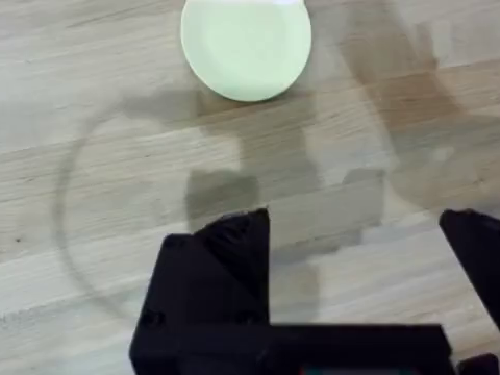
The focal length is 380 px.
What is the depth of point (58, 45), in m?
0.318
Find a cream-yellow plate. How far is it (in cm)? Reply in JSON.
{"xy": [245, 47], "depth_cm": 33.7}
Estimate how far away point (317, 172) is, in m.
0.368
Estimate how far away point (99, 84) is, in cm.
32.7
